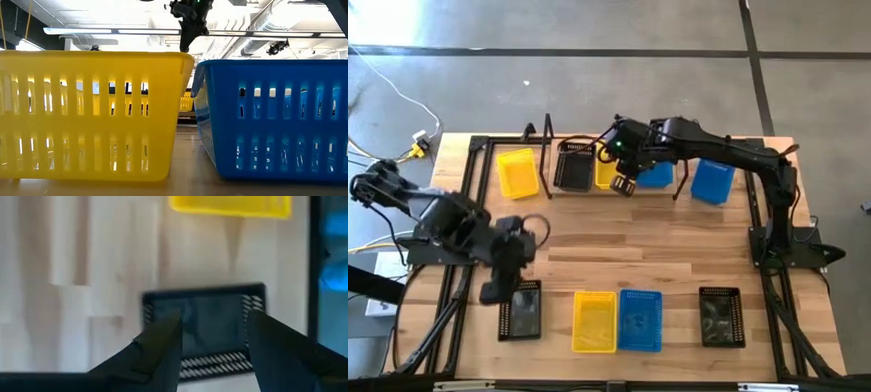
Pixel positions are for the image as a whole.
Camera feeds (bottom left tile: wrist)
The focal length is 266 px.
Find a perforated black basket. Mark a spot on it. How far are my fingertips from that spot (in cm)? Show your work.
Where the fingertips would meet: at (220, 322), depth: about 11.0 cm
Perforated black basket: at (204, 330), depth: about 36.9 cm
Ahead = object depth - fingertip depth = 36.9 - 11.0 = 25.9 cm
Right of the fingertips: about 0.2 cm
Down from the fingertips: about 5.6 cm
Straight-line distance = sqrt(ahead^2 + right^2 + down^2) = sqrt(25.9^2 + 0.2^2 + 5.6^2) = 26.5 cm
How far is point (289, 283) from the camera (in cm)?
40.1
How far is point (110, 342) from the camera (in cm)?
34.3
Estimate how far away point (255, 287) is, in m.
0.39
